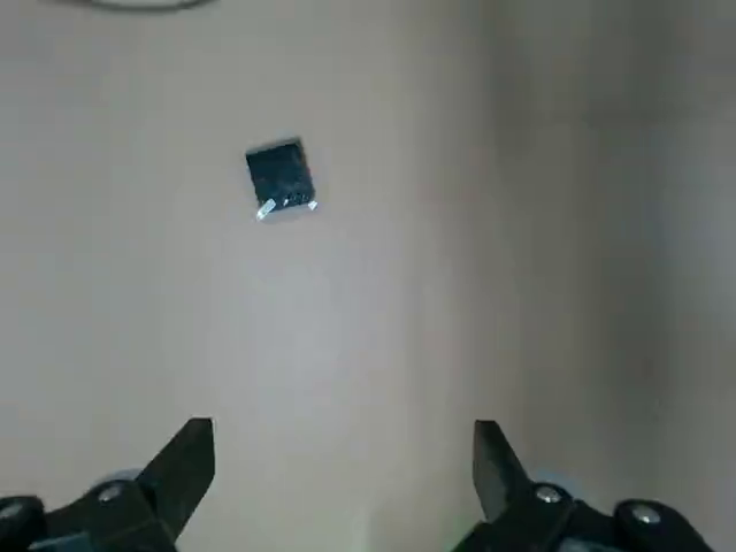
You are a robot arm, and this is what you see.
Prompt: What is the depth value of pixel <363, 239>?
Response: Pixel <363, 239> sits about 60.6 centimetres away.

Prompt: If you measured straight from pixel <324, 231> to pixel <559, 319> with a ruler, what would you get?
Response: approx 34.6 centimetres

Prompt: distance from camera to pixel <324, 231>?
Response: Pixel <324, 231> sits about 60.6 centimetres away.

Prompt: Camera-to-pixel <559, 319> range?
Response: Its depth is about 61.8 centimetres.

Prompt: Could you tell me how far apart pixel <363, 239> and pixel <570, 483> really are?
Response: ~47.0 centimetres

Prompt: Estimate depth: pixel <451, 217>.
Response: Estimated at 59.9 centimetres.

